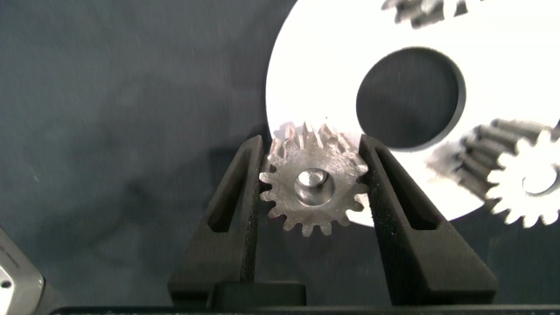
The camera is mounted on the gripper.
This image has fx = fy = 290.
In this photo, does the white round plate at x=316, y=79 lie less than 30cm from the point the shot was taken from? Yes
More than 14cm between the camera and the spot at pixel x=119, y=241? Yes
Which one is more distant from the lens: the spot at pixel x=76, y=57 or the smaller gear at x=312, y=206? spot at pixel x=76, y=57
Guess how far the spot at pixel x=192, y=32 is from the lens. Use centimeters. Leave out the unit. 13.9
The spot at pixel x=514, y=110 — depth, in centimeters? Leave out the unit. 13.3
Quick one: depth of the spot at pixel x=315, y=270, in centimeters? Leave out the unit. 17.9
